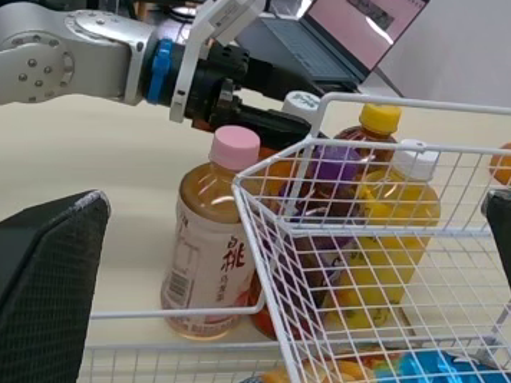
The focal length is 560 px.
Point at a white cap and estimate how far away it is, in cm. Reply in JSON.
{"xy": [416, 164], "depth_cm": 36.7}
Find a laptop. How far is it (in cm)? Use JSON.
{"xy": [365, 9], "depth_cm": 117.1}
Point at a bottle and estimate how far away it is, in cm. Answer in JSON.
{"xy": [208, 276], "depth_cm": 36.7}
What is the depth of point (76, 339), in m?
0.084
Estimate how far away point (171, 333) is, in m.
0.399
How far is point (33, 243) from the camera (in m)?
0.072
